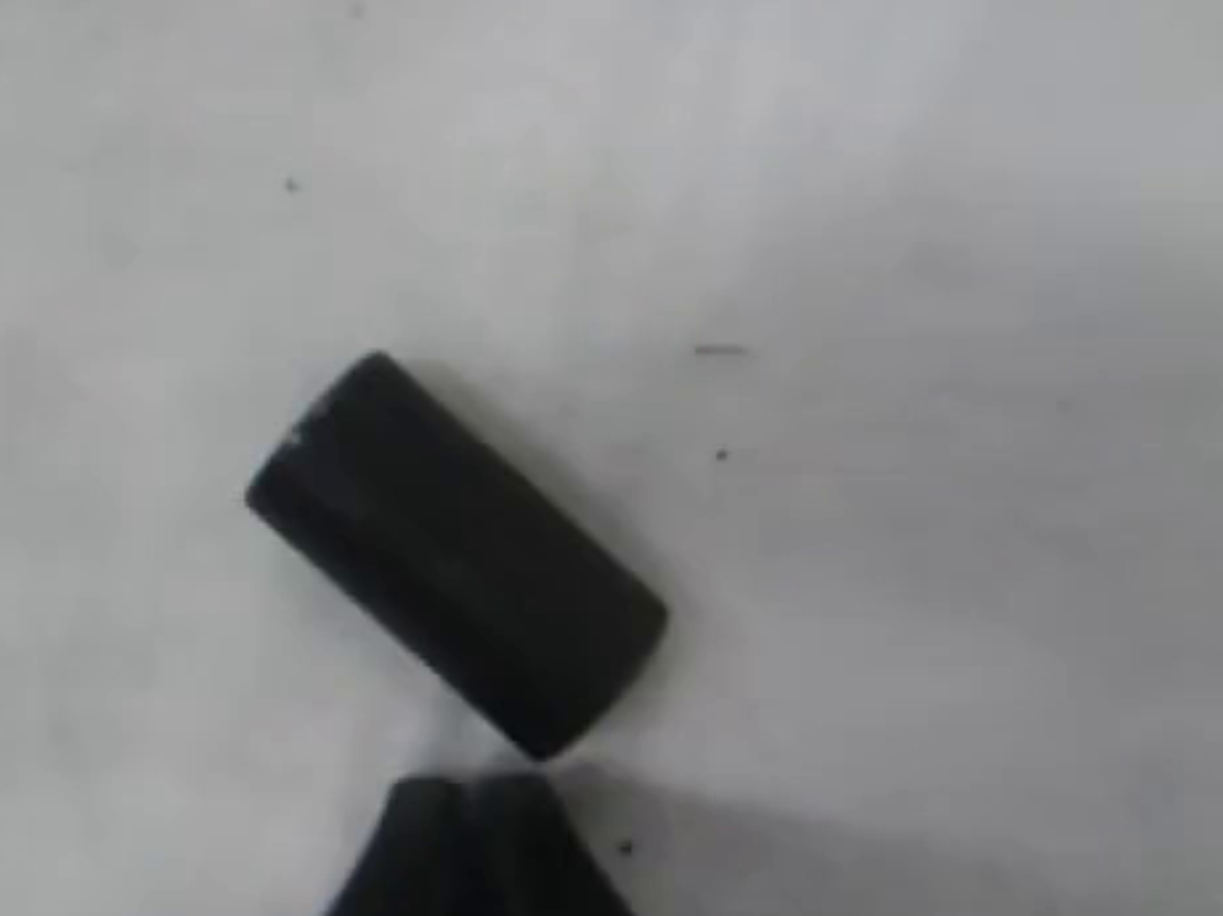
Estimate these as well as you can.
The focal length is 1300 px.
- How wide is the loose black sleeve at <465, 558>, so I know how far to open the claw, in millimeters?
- roughly 18 mm
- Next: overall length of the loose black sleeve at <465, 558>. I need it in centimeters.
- roughly 4 cm
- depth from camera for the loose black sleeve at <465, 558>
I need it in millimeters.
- roughly 111 mm
